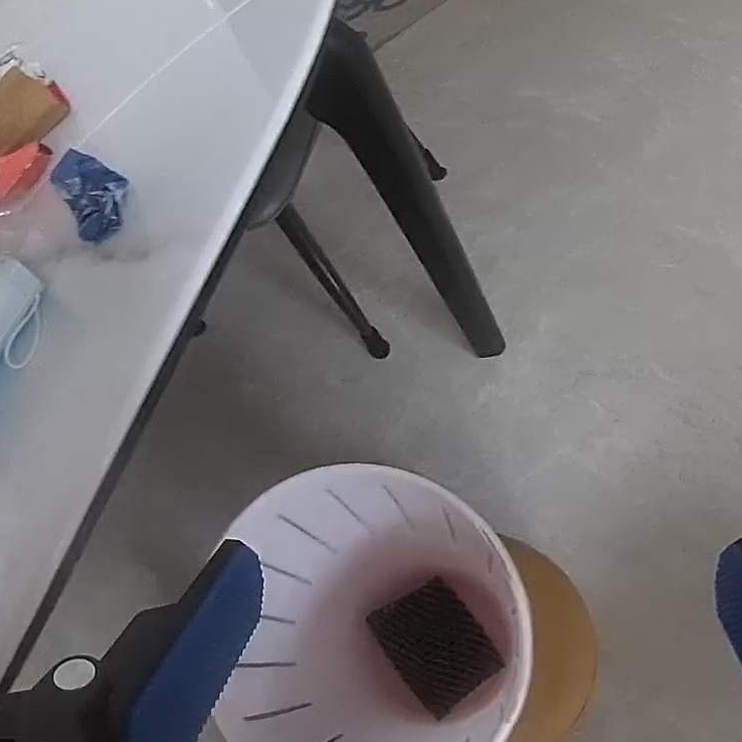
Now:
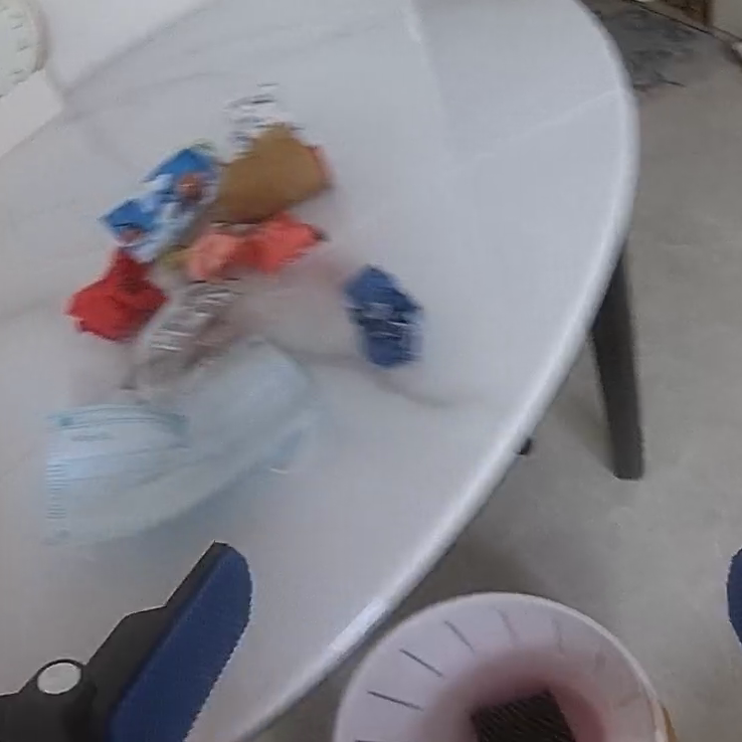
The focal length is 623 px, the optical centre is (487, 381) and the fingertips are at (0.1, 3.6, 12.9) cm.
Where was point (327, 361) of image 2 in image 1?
[57, 256]
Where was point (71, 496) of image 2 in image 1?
out of view
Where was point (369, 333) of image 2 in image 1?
[78, 214]
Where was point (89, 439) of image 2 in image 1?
out of view
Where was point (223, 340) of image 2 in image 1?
out of view
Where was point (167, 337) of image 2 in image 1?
out of view
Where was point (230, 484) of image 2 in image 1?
out of view
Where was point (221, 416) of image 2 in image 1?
out of view
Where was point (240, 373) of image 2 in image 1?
out of view
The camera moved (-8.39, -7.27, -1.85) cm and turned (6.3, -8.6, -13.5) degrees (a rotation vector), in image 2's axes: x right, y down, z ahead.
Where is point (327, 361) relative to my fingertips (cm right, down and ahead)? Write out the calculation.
In image 1: (57, 256)
Lens distortion: too large to triangulate
Estimated depth ≈ 33.4 cm
Right of the camera ≈ -8.8 cm
Down from the camera ≈ -1.1 cm
Offset = (right, down, depth) − fingertips = (-8.8, -1.1, 33.4) − (0.1, 3.6, 12.9) = (-8.9, -4.7, 20.5) cm
Would the fingertips close on that exact spot? no
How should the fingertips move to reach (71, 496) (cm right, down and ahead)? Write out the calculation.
In image 1: out of view, so can't triangulate
Estimated depth ≈ 27.3 cm
Right of the camera ≈ -22.1 cm
Down from the camera ≈ 6.1 cm
Offset = (right, down, depth) − fingertips = (-22.1, 6.1, 27.3) − (0.1, 3.6, 12.9) = (-22.2, 2.5, 14.4) cm
Would the fingertips close on that exact spot? no
